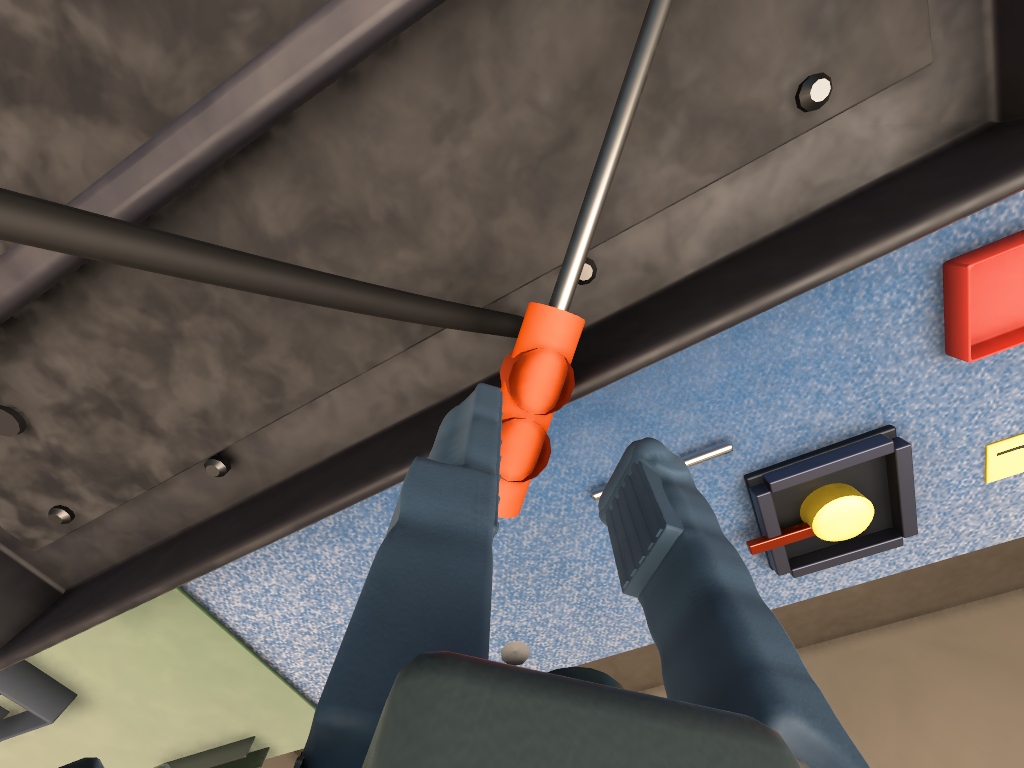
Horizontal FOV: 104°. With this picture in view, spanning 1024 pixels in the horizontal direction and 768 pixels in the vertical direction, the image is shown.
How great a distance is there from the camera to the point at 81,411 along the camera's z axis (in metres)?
0.340

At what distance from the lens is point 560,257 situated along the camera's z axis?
29.0 cm

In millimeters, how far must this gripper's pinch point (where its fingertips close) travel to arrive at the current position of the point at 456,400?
189

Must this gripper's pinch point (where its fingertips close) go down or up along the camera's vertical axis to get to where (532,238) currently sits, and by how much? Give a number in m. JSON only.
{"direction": "up", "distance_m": 0.119}

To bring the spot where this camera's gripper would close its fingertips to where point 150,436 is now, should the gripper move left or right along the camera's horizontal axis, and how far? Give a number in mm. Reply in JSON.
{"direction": "left", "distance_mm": 308}

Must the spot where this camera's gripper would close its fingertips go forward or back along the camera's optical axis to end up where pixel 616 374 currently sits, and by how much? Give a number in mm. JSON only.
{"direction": "forward", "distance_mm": 102}

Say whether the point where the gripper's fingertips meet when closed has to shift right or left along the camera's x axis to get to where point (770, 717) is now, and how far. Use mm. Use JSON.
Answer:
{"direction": "right", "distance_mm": 51}

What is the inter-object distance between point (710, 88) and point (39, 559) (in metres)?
0.741

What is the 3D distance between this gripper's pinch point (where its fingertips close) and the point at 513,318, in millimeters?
167

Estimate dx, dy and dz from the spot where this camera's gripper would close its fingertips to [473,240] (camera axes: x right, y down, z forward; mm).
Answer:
(-20, -118, 136)

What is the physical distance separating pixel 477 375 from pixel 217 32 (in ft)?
0.878

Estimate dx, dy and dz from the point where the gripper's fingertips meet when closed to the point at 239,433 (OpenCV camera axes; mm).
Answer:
(-229, 27, 199)

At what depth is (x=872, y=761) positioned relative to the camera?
50.56 inches

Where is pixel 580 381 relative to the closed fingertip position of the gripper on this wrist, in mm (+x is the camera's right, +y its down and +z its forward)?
(51, -17, 106)

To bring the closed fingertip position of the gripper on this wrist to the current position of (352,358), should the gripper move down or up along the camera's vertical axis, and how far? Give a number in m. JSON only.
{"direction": "up", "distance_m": 0.036}

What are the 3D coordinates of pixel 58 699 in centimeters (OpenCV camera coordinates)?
(-57.3, 39.9, 50.7)

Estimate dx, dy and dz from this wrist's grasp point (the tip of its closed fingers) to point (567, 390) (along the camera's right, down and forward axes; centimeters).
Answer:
(3.9, -1.2, 8.0)

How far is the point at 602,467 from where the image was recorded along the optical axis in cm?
38.8

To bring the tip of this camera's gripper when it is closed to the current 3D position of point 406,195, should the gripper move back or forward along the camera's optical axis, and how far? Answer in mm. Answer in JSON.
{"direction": "forward", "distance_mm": 124}

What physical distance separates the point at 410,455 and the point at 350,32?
24.6 centimetres
